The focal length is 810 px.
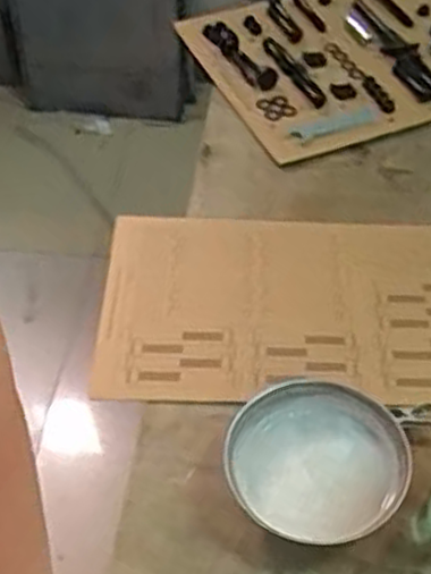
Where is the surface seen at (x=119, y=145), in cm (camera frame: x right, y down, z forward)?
(-24.1, -35.7, 216.8)

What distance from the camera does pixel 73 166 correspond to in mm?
2150

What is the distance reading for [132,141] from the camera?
7.121 feet

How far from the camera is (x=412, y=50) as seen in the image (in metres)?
1.08

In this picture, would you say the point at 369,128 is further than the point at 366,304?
Yes

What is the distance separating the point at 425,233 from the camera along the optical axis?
86.4 centimetres

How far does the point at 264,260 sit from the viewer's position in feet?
2.79

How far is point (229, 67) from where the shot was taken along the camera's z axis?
107.2 cm

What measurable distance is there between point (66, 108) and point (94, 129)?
0.15m

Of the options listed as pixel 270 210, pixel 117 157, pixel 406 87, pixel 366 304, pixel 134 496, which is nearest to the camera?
pixel 134 496

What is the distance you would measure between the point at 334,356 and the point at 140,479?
0.21m

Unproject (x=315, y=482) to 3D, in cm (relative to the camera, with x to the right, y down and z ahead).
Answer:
(8.1, 15.8, 63.9)

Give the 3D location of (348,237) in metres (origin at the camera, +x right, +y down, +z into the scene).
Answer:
(0.142, -0.052, 0.862)

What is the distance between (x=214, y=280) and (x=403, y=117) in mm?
351

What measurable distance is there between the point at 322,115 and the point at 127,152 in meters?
1.22

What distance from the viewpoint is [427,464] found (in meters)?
0.68

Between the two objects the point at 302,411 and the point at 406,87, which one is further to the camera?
the point at 406,87

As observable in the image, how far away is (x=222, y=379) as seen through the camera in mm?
741

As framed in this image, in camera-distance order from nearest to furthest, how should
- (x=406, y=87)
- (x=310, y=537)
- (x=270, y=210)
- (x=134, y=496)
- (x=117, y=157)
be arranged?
(x=310, y=537) → (x=134, y=496) → (x=270, y=210) → (x=406, y=87) → (x=117, y=157)

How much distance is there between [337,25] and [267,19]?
3.75 inches

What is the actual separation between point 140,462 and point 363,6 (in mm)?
771

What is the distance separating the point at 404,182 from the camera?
0.93m
